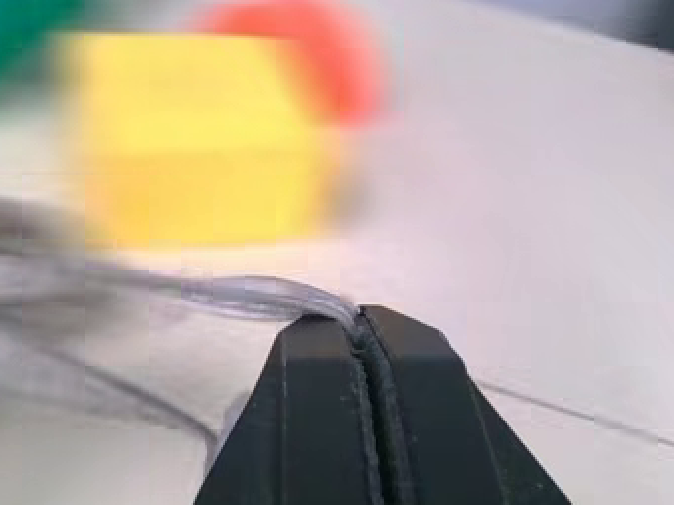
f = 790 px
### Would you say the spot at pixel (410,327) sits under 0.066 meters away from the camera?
No

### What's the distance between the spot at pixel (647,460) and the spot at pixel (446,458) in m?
0.208

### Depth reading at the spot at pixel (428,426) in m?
0.070

